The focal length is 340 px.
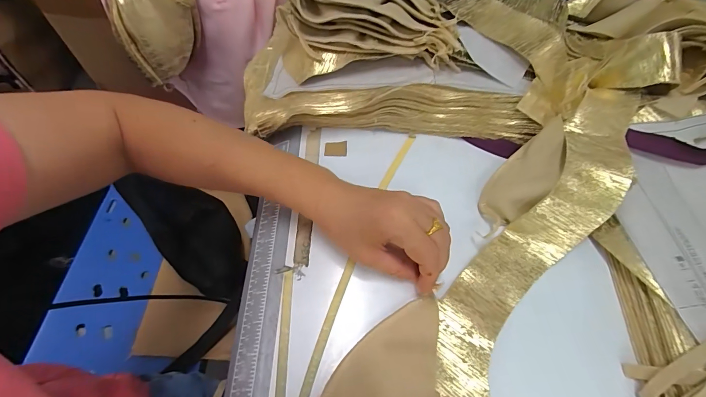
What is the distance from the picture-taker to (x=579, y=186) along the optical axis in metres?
0.315

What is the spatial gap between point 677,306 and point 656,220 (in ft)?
0.253

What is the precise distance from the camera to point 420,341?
279 mm

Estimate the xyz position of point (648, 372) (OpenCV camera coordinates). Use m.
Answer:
(0.230, 0.135, 0.261)

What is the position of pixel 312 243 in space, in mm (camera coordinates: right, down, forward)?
(-40, 43, 326)

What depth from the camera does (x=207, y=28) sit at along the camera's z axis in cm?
55.8

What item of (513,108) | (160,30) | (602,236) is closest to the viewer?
(602,236)

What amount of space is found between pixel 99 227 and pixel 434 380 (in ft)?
2.219

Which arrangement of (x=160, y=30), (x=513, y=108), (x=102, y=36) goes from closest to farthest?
1. (x=513, y=108)
2. (x=160, y=30)
3. (x=102, y=36)

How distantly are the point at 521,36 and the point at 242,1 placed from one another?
0.412 meters

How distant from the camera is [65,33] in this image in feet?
2.059

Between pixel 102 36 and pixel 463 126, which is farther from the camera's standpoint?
pixel 102 36

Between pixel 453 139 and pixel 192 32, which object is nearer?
pixel 453 139

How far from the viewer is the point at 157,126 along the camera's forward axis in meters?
0.276

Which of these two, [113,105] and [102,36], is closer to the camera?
[113,105]

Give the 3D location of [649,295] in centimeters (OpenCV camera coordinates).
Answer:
(25.3, 8.3, 28.7)

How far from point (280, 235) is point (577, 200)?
0.283 meters

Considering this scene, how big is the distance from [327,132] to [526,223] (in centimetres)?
23.0

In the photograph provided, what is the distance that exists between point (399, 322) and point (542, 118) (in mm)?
265

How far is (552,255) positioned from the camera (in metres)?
0.318

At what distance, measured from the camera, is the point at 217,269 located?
22.07 inches

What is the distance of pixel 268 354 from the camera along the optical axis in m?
0.276

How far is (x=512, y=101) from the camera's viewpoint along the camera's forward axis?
36.8 cm
